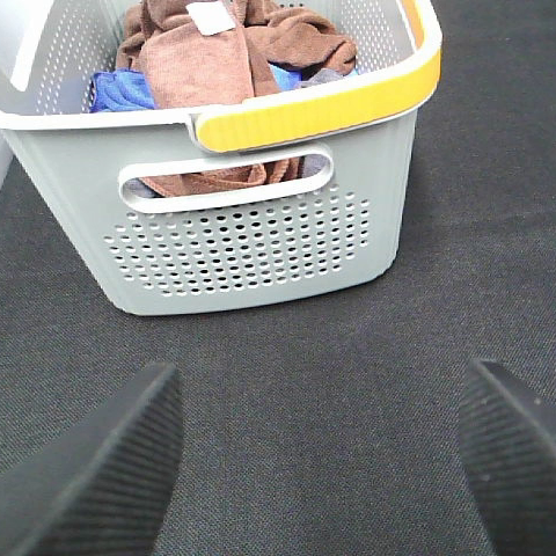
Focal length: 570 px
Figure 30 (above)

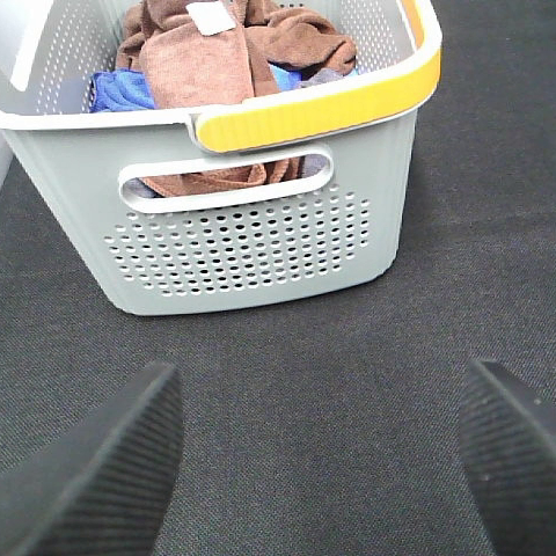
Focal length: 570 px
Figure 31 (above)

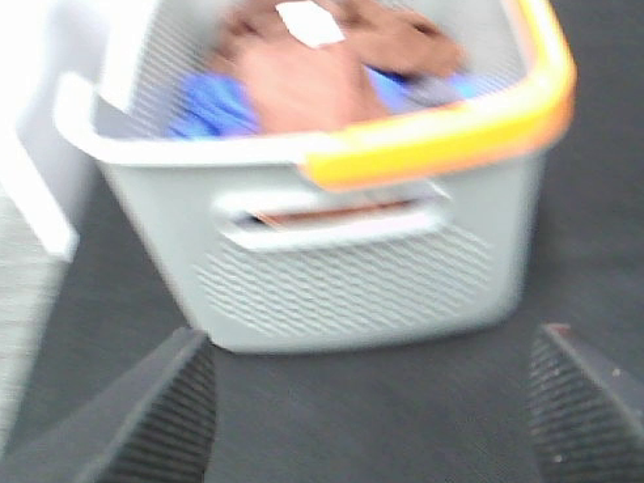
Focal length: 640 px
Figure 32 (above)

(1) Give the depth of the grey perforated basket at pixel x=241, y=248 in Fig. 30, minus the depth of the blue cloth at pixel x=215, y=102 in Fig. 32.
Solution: -145 millimeters
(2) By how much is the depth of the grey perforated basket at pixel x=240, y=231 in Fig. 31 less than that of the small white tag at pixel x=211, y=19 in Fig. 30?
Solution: 119 millimeters
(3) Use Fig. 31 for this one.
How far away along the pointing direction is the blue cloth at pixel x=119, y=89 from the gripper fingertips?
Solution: approx. 409 millimeters
